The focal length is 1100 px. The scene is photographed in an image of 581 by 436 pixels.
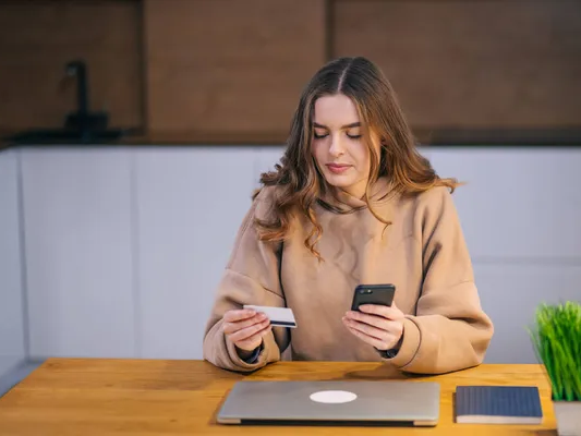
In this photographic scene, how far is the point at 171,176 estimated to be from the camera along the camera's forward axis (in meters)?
4.16

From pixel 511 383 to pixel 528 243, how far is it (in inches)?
76.5

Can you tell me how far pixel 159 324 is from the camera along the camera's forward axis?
13.9ft

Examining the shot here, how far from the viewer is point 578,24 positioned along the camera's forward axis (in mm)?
4690

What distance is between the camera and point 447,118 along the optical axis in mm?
4804

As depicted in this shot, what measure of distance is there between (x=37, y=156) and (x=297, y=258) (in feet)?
6.64

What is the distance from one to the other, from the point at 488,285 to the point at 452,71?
1162mm

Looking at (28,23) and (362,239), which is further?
(28,23)

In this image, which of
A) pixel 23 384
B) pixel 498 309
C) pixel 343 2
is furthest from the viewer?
pixel 343 2

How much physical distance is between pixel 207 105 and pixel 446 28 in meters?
1.10

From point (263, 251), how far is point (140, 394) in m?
0.48

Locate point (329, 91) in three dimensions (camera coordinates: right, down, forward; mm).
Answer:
(85, -274, 2369)

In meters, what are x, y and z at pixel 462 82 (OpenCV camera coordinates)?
(0.75, -0.59, 4.78)

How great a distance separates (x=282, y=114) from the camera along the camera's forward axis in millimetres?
4879

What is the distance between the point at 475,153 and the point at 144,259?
1.31 m

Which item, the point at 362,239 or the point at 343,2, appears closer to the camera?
the point at 362,239

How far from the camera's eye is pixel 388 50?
15.8 feet

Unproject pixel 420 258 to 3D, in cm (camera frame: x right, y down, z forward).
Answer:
(29, 9, 243)

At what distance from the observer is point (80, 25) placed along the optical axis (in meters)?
4.92

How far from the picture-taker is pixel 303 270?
2437mm

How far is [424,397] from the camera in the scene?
6.54 feet

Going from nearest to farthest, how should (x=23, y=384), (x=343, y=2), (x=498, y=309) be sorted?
1. (x=23, y=384)
2. (x=498, y=309)
3. (x=343, y=2)

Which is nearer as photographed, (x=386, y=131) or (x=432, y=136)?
(x=386, y=131)
